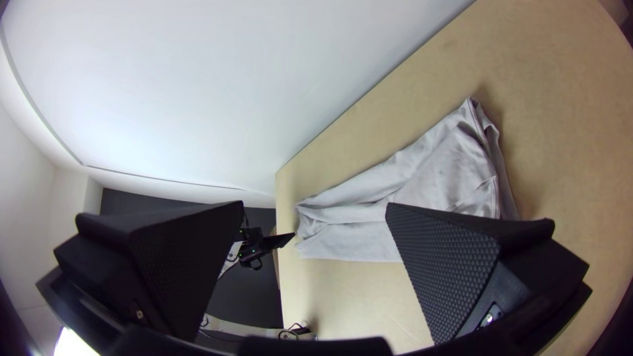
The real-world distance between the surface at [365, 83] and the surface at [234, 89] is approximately 12.9 inches.
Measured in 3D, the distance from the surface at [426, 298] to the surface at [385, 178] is 15.0 inches.
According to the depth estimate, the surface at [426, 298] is 2.6 inches from the camera.
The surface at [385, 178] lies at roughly 17.1 inches from the camera.
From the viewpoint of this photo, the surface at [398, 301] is 13.4 inches away.
